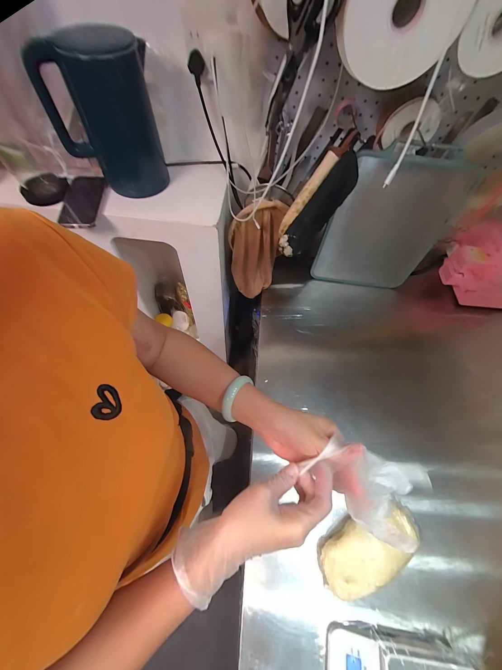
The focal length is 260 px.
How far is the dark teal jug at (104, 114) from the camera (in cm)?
53.9
